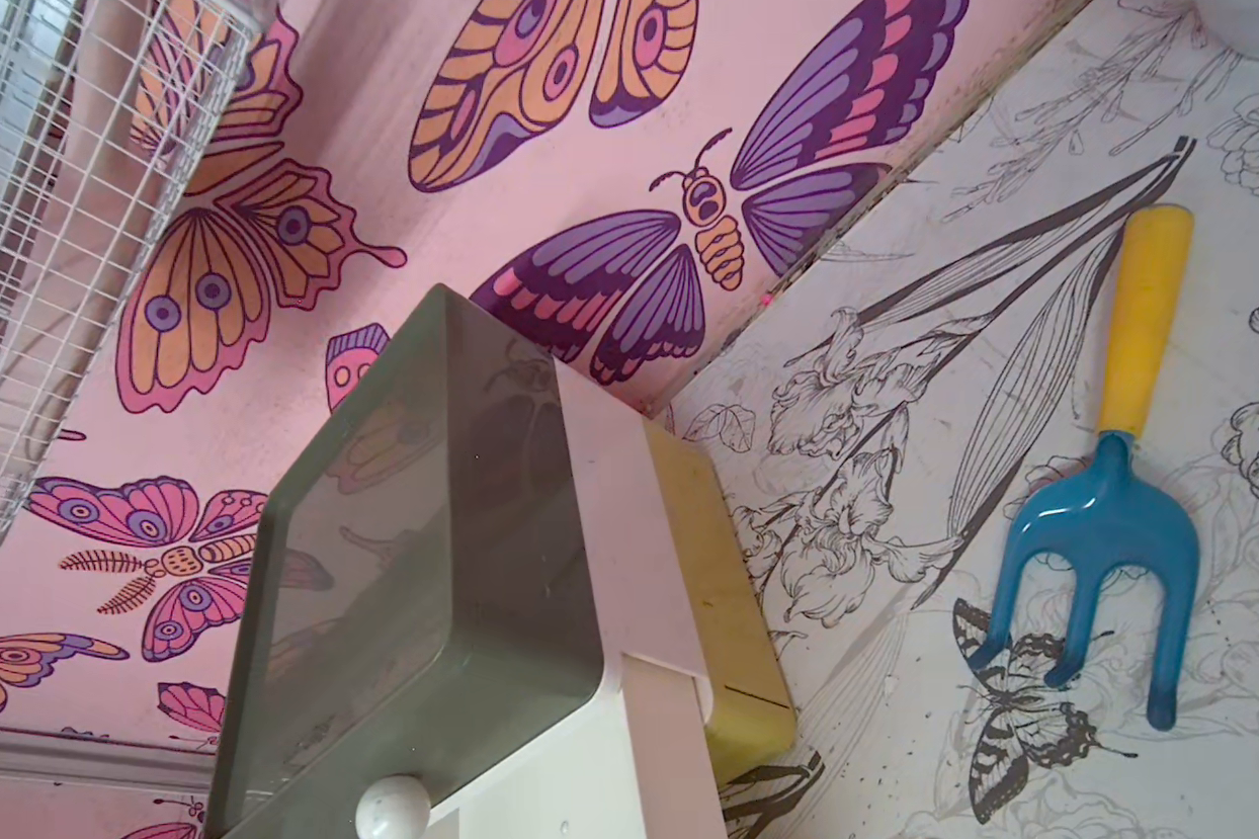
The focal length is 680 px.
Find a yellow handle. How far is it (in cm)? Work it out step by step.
Position in the image: (1159, 230)
Opposite edges: (1125, 431), (1162, 205)
Apparent size = √((1162 − 1125)² + (431 − 205)²) = 229 px
Real size ≈ 9.8 cm
Distance = focal length × real size ÷ apparent size = 680 × 9.8 ÷ 229 = 29.1 cm
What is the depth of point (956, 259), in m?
0.40
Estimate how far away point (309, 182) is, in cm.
40.7
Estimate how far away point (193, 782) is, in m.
0.78
